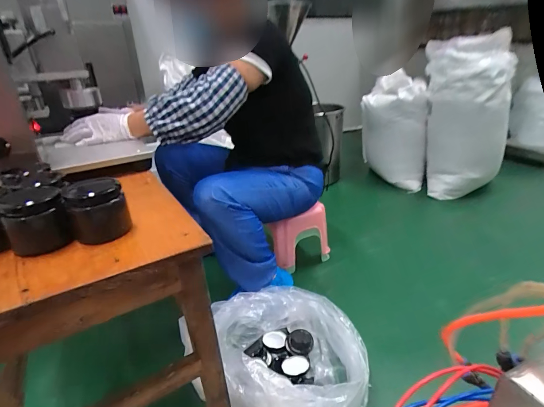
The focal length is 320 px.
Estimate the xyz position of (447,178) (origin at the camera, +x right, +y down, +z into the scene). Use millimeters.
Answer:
(787, -114, 1418)

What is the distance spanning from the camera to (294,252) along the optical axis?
1030 millimetres

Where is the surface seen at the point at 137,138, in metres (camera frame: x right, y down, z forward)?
(-0.308, -0.149, 0.724)

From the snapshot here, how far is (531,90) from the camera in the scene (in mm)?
1709

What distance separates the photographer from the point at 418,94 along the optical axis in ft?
4.701

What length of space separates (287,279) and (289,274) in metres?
0.024

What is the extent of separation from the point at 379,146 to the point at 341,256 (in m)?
0.673

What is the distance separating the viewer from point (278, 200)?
85.7 cm

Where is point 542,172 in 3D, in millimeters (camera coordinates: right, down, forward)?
(1347, -153, 1573)

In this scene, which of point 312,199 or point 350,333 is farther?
point 312,199

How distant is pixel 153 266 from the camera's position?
1.169 ft

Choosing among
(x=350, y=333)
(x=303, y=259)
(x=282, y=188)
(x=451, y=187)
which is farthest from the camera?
(x=451, y=187)

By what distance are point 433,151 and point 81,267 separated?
147.2cm

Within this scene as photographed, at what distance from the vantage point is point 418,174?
1.523 m

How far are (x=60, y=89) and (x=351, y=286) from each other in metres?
0.988

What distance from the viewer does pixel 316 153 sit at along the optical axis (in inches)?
38.96

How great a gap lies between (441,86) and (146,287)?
1.343 meters

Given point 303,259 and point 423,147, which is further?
point 423,147

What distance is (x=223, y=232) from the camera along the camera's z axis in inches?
30.30

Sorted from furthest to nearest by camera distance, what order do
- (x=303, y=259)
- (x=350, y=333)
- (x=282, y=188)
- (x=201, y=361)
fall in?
(x=303, y=259) → (x=282, y=188) → (x=350, y=333) → (x=201, y=361)

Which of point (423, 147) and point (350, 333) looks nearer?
point (350, 333)

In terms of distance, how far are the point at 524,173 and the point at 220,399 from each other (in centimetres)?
177.3

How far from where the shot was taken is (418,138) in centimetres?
147.5
